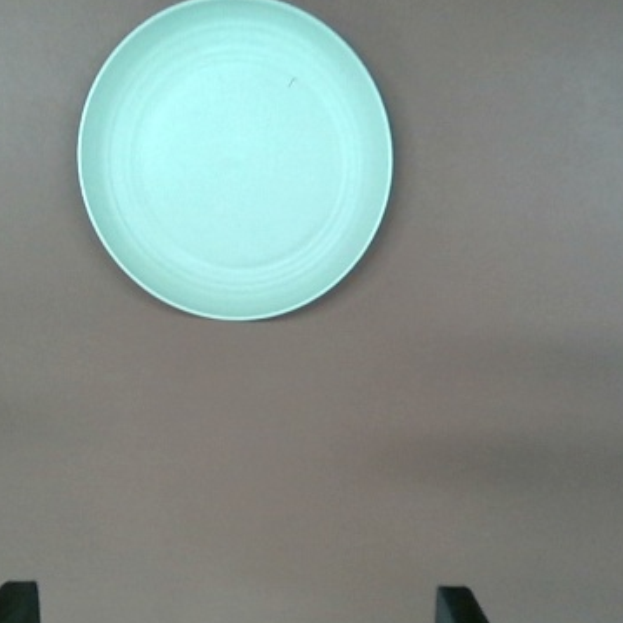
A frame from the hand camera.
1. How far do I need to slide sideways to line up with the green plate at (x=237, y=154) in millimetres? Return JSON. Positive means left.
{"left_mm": 24}
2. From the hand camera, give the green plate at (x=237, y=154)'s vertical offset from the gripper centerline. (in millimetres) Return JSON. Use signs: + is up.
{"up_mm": 170}
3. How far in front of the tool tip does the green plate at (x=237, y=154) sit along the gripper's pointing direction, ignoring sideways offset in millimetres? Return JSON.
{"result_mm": 360}
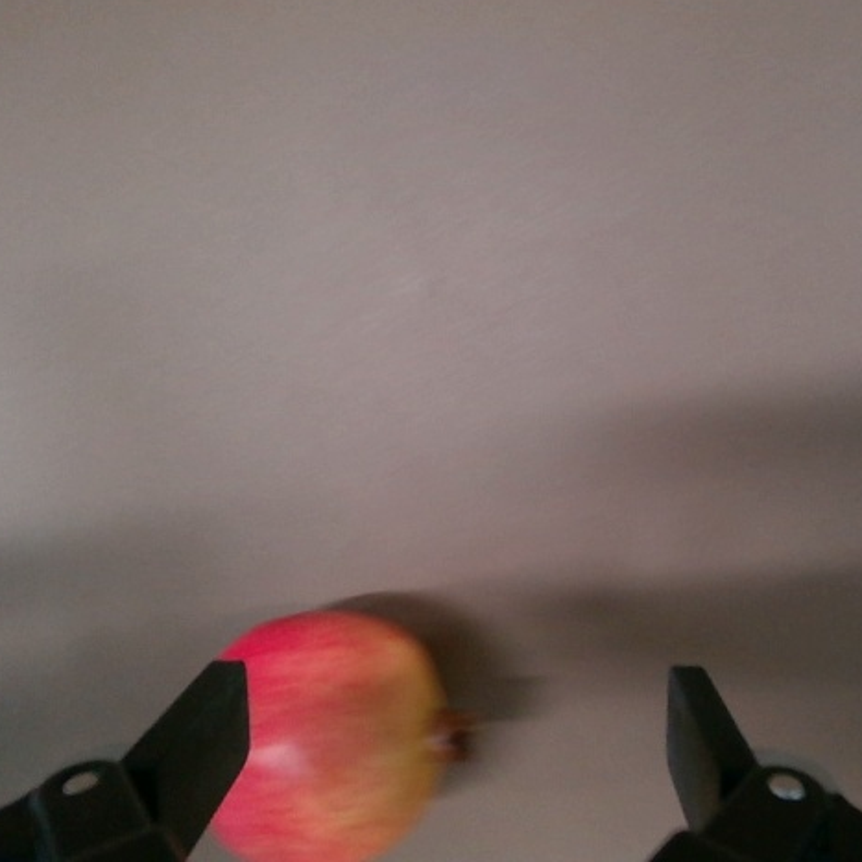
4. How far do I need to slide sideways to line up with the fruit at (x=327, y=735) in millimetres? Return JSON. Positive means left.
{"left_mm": 39}
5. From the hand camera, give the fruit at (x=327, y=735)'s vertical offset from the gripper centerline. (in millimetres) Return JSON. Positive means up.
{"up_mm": -29}
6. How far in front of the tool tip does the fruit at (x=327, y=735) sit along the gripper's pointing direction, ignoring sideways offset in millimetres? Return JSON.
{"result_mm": 27}
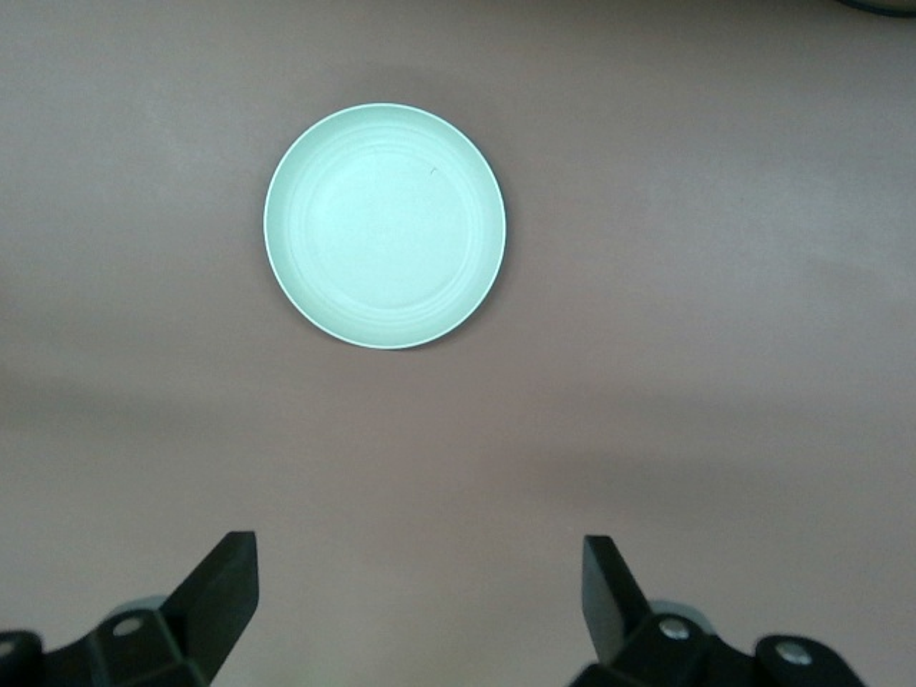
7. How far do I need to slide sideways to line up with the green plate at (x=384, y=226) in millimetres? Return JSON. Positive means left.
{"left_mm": 61}
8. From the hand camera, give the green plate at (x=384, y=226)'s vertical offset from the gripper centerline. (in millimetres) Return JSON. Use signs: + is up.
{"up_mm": 131}
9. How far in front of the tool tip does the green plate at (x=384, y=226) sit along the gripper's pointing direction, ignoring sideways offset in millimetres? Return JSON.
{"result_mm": 395}
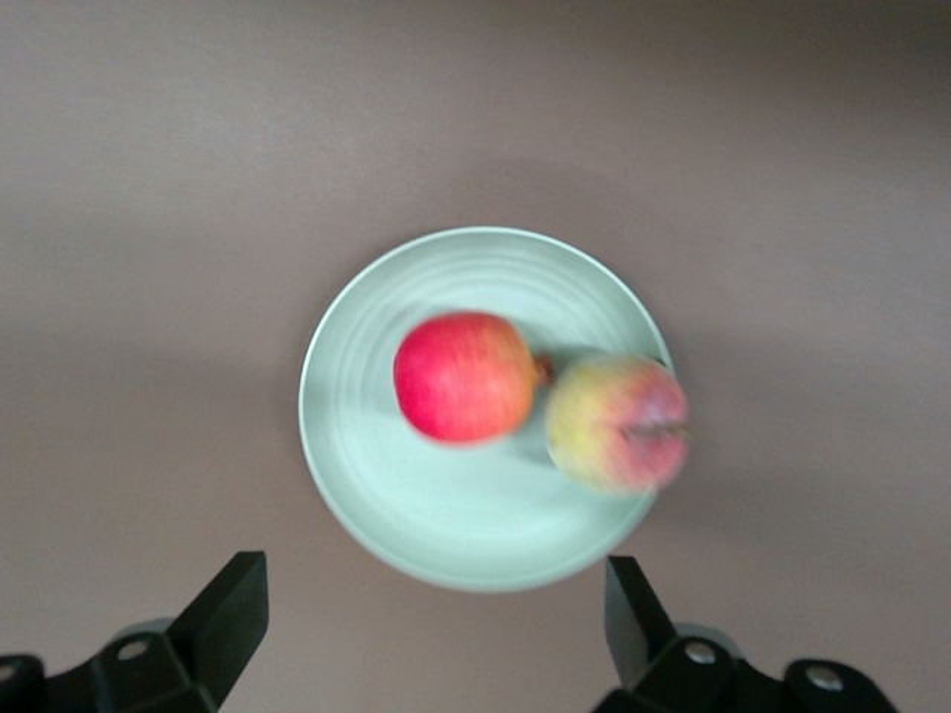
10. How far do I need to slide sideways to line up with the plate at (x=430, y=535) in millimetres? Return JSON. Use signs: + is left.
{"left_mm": 20}
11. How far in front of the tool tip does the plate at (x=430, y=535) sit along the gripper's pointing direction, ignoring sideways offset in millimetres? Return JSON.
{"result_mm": 206}
